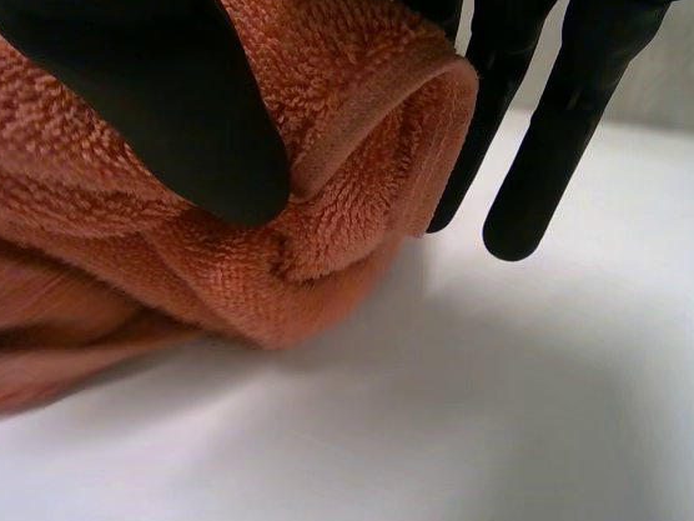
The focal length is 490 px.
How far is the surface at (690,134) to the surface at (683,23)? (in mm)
Around 119 mm.
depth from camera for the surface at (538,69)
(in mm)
Around 621 mm.
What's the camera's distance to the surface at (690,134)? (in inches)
Around 20.9 in.
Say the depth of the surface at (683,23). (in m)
Around 0.505 m.
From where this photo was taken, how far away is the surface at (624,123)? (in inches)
Around 22.6 in.
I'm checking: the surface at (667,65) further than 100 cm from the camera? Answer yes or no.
No.
